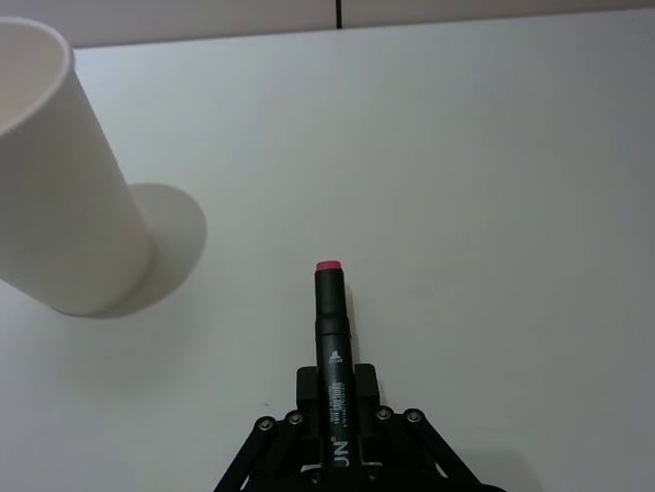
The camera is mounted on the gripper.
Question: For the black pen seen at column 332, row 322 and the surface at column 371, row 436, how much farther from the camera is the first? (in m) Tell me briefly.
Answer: The black pen seen at column 332, row 322 is farther by 0.027 m.

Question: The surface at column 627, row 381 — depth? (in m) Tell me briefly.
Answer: 0.196 m from the camera.

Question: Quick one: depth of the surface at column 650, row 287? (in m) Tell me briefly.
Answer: Roughly 0.219 m.

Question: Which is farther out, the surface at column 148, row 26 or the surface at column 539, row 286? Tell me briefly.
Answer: The surface at column 148, row 26 is the farther one.

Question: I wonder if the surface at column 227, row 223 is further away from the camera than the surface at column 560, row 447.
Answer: yes

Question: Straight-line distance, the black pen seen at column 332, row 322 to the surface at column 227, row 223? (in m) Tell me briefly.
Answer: Somewhere around 0.100 m.

